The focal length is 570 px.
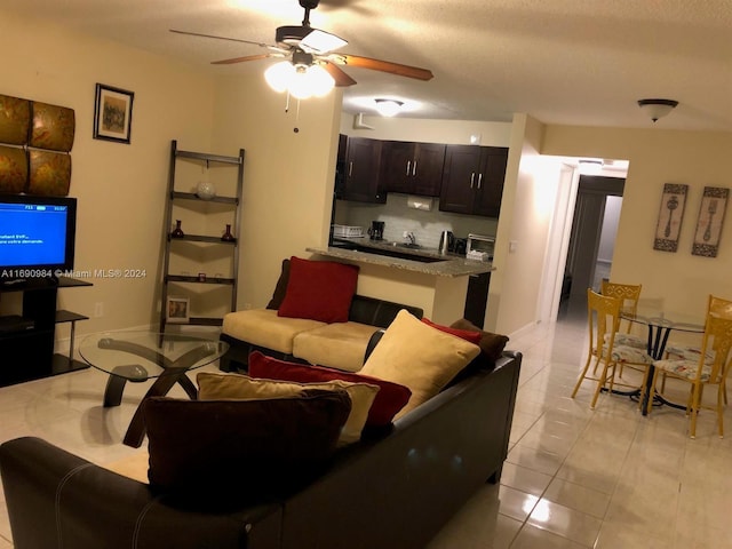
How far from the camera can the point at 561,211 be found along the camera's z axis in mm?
7203

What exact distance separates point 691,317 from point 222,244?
404cm

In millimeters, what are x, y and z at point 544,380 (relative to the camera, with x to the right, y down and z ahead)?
(1543, 912, 4949)

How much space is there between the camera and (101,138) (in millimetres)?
4445

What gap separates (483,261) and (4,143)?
443cm

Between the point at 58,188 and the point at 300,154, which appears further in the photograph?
the point at 300,154

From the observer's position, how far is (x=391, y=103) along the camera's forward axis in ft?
18.1

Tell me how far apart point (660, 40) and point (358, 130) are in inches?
181

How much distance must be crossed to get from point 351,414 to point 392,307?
2627 mm

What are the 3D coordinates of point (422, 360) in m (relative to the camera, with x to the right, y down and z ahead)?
(0.23, 0.36, 2.38)

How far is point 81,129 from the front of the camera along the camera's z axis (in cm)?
430

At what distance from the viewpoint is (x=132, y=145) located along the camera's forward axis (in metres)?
4.70

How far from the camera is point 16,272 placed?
368 cm

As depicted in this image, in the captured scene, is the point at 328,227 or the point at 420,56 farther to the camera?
the point at 328,227

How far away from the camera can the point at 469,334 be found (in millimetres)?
2674

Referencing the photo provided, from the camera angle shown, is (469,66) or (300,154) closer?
(469,66)

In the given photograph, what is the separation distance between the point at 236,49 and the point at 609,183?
7337 millimetres

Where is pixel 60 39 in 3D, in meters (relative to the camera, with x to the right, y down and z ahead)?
(-2.17, -1.66, 4.06)

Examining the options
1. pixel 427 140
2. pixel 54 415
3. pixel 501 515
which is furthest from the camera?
pixel 427 140

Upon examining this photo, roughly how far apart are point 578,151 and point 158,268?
420 cm

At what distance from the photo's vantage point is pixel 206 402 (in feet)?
4.49

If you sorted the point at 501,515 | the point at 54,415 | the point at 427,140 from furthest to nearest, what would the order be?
the point at 427,140 → the point at 54,415 → the point at 501,515

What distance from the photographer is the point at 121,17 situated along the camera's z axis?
366 centimetres
